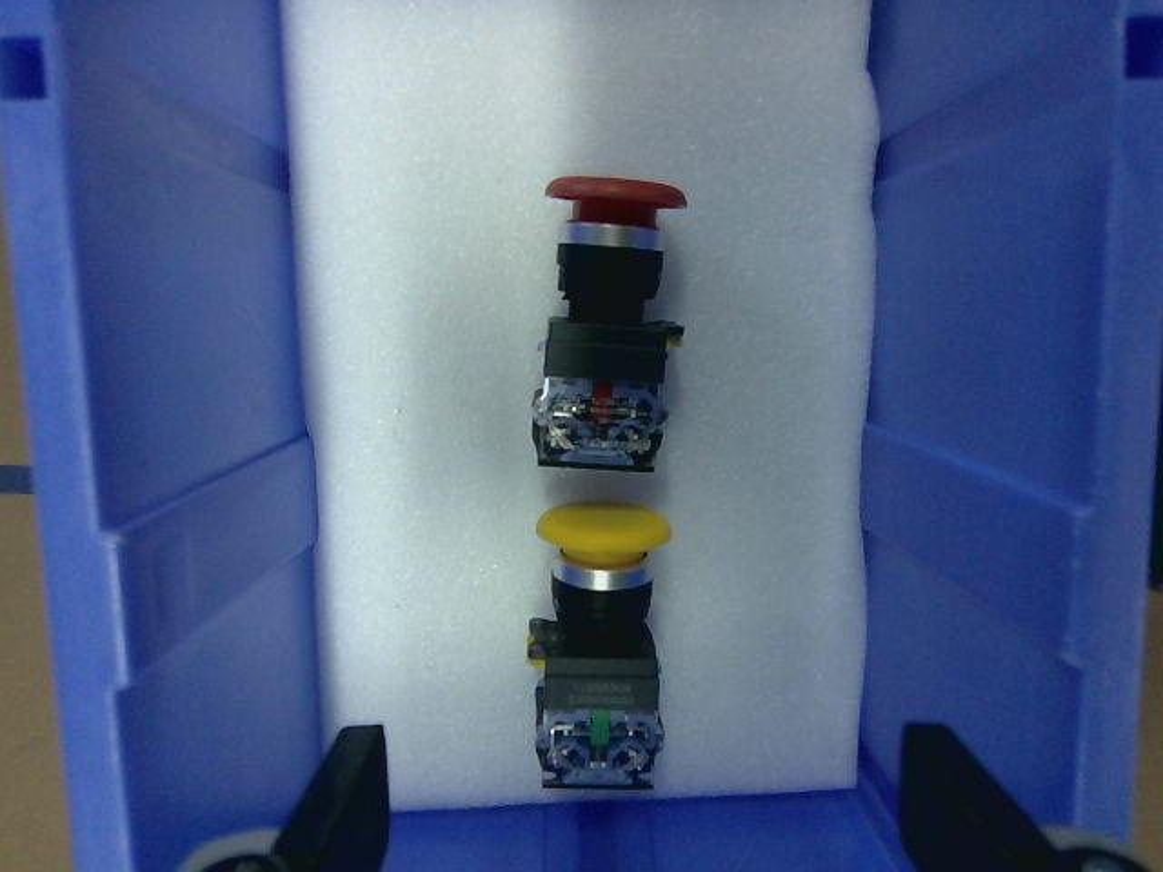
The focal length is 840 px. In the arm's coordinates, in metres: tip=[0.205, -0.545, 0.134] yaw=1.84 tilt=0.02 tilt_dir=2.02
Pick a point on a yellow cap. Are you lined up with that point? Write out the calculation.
Yellow cap: pixel (595, 535)
Going straight down, the gripper lands at: (626, 612)
Error right in the picture ≈ -0.008 m
Error up in the picture ≈ 0.023 m
Picture right, in the arm's axes = (cos(yaw), sin(yaw)) = (cos(1.84), sin(1.84)) = (-0.266, 0.964)
Picture up, in the arm's axes = (-sin(yaw), cos(yaw)) = (-0.964, -0.266)
Move = error right · picture right + error up · picture up = -0.008 · (-0.266, 0.964) + 0.023 · (-0.964, -0.266) = (-0.020, -0.014) m
Goal = tip + move = (0.205, -0.545) + (-0.020, -0.014) = (0.185, -0.559) m
Length of the move = √((-0.020)² + (-0.014)²) = 0.024 m
Lined up (within 0.02 m)? 0.024 ≥ 0.02, so no
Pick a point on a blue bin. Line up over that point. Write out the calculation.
Blue bin: pixel (1014, 407)
Going straight down, the gripper lands at: (626, 612)
Error right in the picture ≈ 0.079 m
Error up in the picture ≈ 0.060 m
Picture right, in the arm's axes = (cos(yaw), sin(yaw)) = (cos(1.84), sin(1.84)) = (-0.266, 0.964)
Picture up, in the arm's axes = (-sin(yaw), cos(yaw)) = (-0.964, -0.266)
Move = error right · picture right + error up · picture up = 0.079 · (-0.266, 0.964) + 0.060 · (-0.964, -0.266) = (-0.079, 0.060) m
Goal = tip + move = (0.205, -0.545) + (-0.079, 0.060) = (0.126, -0.485) m
Length of the move = √((-0.079)² + 0.060²) = 0.099 m
Lined up to begin with (within 0.02 m)? 0.099 ≥ 0.02, so no
